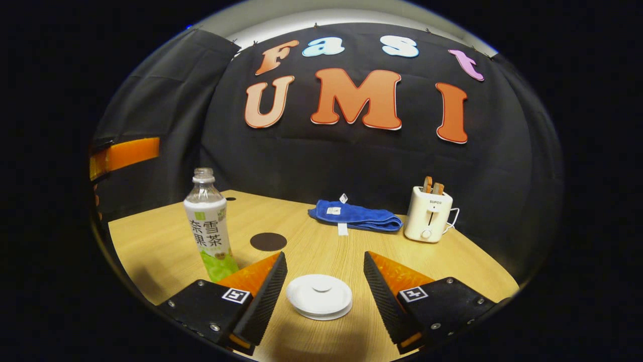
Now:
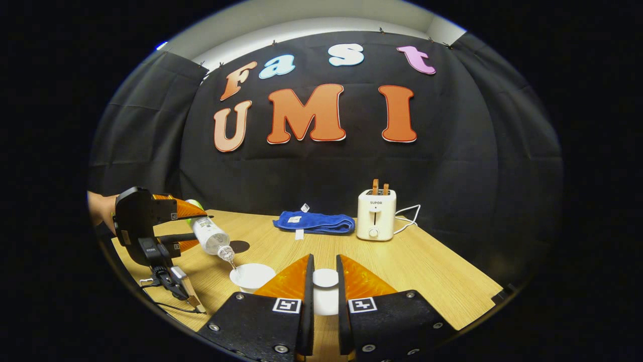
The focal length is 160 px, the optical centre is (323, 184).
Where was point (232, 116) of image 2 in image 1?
[269, 91]
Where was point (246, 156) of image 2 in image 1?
[283, 135]
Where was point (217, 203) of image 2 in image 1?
[240, 183]
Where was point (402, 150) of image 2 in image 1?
[452, 150]
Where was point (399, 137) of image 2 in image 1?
[452, 137]
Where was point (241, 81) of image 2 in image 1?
[281, 57]
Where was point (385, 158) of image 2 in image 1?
[435, 155]
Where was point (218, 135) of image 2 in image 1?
[250, 110]
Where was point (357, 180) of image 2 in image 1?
[405, 175]
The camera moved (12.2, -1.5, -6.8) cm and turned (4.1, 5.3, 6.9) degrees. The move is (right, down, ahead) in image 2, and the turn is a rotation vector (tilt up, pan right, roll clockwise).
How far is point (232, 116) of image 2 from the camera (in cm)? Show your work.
Match in image 1: (269, 91)
Lens distortion: too large to triangulate
Depth by eye ≈ 73.8 cm
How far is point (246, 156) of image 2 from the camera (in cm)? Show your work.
Match in image 1: (283, 135)
Lens distortion: too large to triangulate
Depth by eye ≈ 75.5 cm
